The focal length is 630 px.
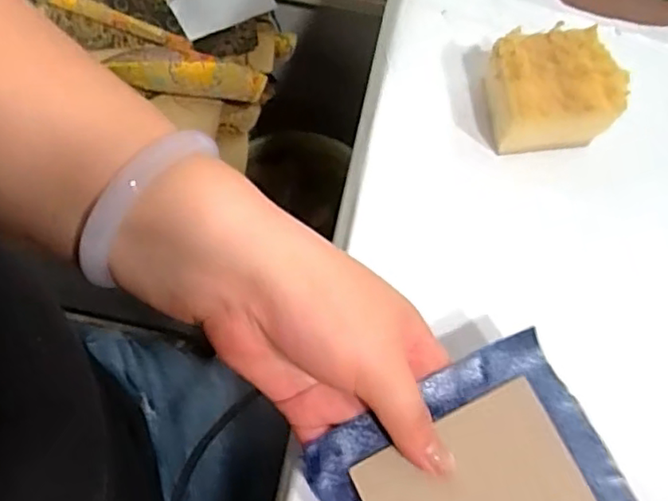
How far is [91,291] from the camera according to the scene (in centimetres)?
51.5

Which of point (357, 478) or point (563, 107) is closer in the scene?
point (357, 478)

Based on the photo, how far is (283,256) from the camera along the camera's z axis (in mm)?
261

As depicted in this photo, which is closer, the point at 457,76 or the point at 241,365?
the point at 241,365

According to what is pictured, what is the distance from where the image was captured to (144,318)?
20.35 inches

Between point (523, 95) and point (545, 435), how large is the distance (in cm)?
18.0

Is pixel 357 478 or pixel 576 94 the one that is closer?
pixel 357 478

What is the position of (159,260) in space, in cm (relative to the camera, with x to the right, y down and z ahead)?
(-7.4, 0.4, 26.9)

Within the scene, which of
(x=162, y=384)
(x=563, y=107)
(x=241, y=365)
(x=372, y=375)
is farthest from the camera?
(x=162, y=384)

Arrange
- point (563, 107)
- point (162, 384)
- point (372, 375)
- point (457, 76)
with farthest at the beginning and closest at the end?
point (162, 384) > point (457, 76) > point (563, 107) > point (372, 375)

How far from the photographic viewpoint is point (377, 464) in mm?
293

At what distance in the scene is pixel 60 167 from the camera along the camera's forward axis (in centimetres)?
26.9

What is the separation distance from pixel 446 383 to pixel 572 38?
0.210m

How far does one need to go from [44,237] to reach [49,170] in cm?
3.4

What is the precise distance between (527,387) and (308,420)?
10.5 centimetres

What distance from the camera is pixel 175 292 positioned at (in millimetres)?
276

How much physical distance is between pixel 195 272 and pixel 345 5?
25.87 inches

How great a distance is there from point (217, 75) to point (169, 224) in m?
0.536

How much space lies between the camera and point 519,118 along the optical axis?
0.350 meters

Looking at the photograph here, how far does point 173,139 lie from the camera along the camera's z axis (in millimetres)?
278

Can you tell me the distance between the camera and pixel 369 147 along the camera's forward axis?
15.05 inches

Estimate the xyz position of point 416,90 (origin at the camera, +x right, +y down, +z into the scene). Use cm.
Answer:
(5.1, -10.0, 39.4)

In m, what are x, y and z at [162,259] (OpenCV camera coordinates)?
(-0.072, 0.004, 0.268)
